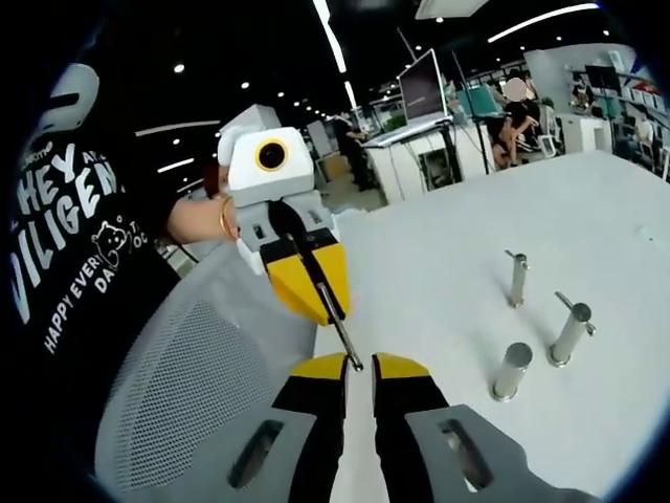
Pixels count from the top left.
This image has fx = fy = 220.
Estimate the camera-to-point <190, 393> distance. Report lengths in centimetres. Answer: 15.6 cm
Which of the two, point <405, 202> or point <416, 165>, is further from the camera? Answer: point <416, 165>
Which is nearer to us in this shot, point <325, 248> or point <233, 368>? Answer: point <325, 248>
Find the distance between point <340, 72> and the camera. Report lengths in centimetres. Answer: 336.7 cm
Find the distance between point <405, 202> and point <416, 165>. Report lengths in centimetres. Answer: 153.5 cm
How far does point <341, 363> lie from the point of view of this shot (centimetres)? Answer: 9.6 cm
